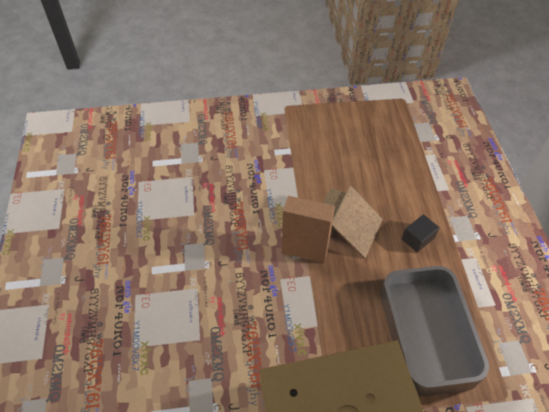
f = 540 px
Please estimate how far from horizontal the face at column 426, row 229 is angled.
About 1°
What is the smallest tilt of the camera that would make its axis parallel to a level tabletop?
About 54°
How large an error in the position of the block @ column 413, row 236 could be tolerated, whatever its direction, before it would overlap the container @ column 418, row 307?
About 48 mm
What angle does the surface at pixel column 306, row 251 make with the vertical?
About 0°
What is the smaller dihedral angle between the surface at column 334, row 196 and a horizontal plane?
About 0°
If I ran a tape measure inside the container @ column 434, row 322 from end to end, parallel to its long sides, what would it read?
About 167 mm
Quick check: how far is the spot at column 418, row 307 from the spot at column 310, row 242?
About 191 mm
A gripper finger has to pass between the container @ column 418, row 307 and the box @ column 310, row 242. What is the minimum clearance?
About 99 mm
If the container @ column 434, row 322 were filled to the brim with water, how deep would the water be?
About 34 mm
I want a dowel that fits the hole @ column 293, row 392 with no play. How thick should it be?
About 11 mm
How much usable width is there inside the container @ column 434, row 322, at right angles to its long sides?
About 100 mm
